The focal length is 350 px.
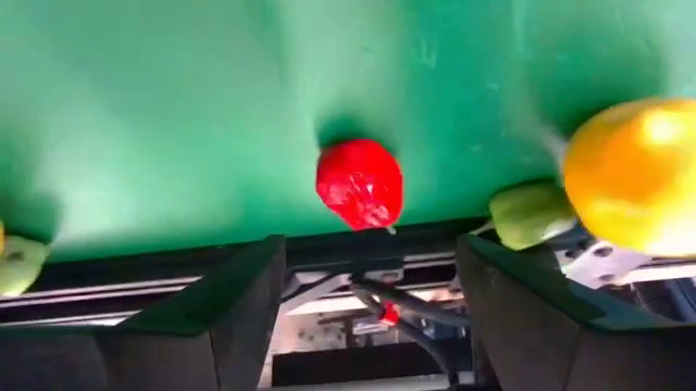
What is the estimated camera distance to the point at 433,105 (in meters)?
0.13

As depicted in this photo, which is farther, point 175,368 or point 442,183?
point 442,183

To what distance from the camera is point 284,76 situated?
0.12 meters

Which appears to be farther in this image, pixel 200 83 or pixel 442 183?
pixel 442 183

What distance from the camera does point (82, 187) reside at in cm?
16.1

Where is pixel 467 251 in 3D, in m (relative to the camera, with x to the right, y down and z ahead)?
(0.035, 0.016, 0.101)

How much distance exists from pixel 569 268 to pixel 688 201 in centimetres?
10.8

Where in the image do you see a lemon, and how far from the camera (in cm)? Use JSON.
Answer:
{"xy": [636, 175], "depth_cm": 10.8}

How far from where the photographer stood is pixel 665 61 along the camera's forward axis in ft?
0.39

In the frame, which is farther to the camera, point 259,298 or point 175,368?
point 259,298

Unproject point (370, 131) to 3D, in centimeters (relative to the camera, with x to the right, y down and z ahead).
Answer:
(0.9, -2.5, 13.8)

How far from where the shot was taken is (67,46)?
10.3 centimetres

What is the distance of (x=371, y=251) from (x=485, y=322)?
0.11m

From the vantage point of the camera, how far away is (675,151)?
103 millimetres

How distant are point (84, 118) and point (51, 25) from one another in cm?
3.7

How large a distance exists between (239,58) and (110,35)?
1.43 inches

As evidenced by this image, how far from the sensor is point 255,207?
0.18m

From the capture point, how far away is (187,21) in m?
0.10

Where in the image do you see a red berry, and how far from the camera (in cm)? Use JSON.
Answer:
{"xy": [359, 183], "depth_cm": 13.0}
